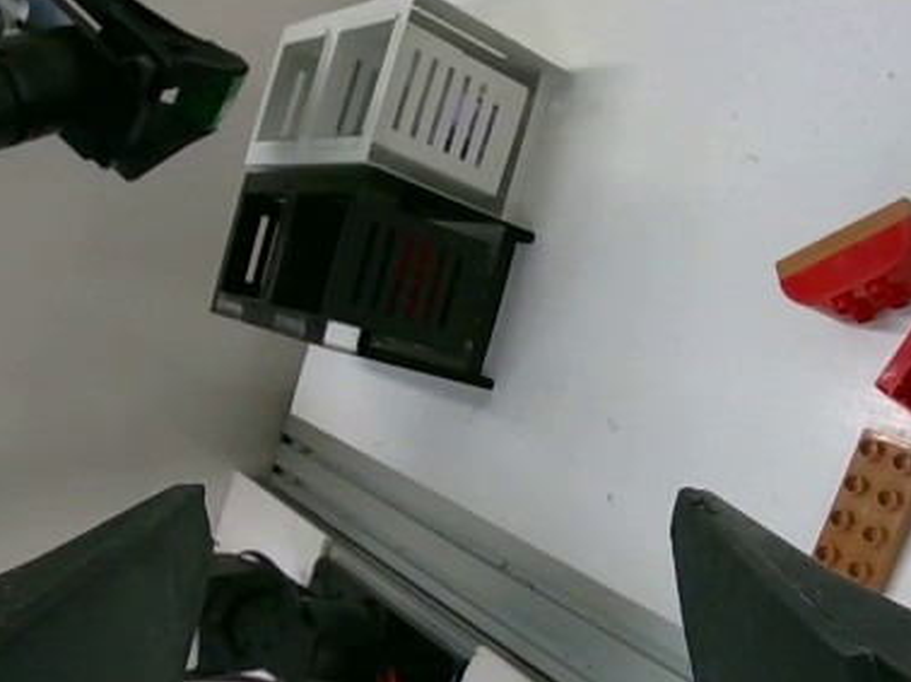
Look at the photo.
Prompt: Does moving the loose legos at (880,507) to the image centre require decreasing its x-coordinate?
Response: yes

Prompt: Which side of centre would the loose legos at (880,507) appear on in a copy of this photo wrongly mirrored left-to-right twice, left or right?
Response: right

